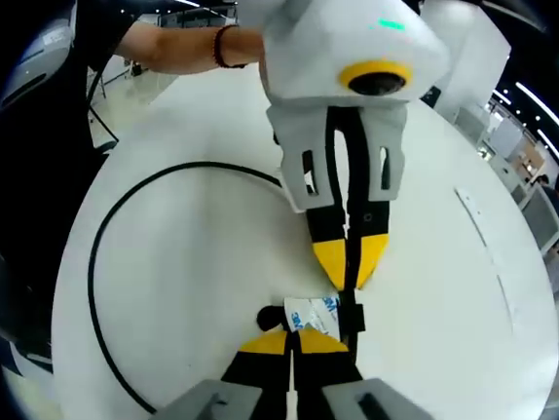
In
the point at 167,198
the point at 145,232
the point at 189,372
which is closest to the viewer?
the point at 189,372

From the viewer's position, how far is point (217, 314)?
122 mm

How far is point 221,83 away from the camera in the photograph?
417 millimetres

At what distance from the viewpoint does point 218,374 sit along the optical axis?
0.095 meters

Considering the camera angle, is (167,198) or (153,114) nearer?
(167,198)

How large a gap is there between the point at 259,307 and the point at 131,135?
1.049 feet

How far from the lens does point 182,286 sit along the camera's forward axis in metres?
0.131

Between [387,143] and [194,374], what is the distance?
0.190 m

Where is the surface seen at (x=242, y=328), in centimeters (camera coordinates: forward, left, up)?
(11.8, 2.5, -7.8)

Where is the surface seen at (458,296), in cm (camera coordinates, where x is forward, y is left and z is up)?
(14.3, -19.2, -8.8)

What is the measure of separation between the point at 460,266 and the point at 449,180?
199 millimetres

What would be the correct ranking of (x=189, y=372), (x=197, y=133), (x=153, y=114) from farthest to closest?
(x=153, y=114) > (x=197, y=133) > (x=189, y=372)

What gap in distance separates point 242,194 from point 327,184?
10.1cm

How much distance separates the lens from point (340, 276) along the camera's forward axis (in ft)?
0.409

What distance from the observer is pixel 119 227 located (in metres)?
0.153

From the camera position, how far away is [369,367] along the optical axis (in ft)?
0.341

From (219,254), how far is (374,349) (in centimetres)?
13.9

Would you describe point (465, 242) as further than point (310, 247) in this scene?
Yes

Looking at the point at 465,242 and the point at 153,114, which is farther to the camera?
the point at 153,114

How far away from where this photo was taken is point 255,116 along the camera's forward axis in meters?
0.301

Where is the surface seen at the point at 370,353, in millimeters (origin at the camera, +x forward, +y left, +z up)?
(111, -66, -103)

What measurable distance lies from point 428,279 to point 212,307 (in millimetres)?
197

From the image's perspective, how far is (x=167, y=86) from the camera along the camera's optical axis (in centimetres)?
41.7
